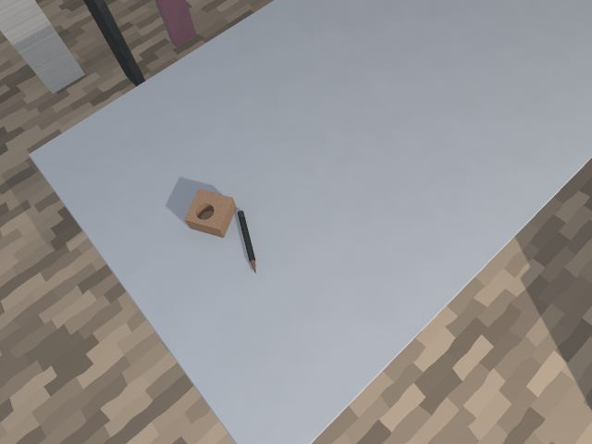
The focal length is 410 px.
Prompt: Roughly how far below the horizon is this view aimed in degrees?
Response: 65

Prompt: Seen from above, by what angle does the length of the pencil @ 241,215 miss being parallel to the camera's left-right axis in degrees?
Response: 74

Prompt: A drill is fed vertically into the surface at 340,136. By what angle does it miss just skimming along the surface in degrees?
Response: 90

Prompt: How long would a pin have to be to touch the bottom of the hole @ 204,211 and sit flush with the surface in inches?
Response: 1.1

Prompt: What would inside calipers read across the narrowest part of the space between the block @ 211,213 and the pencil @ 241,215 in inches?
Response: 0.3

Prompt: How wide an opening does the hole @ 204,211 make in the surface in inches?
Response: 1.2

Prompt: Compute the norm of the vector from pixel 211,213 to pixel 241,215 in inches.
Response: 2.2

